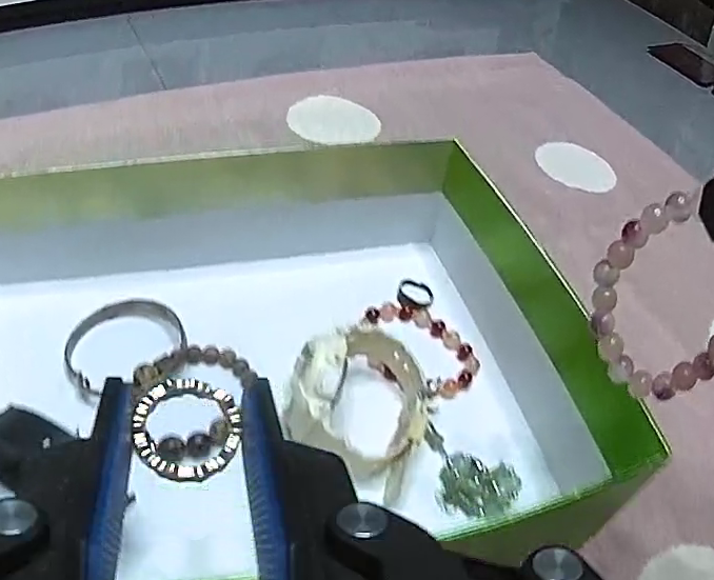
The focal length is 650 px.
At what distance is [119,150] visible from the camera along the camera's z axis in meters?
0.410

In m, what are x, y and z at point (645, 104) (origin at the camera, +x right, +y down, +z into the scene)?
(0.861, -0.495, 1.693)

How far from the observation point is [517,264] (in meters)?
0.302

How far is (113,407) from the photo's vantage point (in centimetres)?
10.5

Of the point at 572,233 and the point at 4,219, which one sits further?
the point at 572,233

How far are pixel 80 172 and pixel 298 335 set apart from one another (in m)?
0.133

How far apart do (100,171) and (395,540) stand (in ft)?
0.822

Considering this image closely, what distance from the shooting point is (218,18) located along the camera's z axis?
5.527 ft

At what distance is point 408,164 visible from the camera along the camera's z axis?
1.116 ft

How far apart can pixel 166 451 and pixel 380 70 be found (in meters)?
0.470

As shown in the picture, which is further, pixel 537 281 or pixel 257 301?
pixel 257 301

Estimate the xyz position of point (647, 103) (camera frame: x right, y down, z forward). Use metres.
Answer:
(0.870, -0.499, 1.694)

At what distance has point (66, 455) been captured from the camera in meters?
0.092

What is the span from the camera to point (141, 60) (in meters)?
1.449

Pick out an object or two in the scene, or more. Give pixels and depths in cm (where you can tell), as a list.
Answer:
- green box (521, 239): 29.5 cm
- silver bangle (123, 325)
- gold link bracelet (186, 431)
- pale pink bead bracelet (671, 302)

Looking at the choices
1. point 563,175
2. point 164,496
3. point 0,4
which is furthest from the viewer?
point 0,4

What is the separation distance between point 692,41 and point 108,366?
2.654m

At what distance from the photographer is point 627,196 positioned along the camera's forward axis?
0.470 m
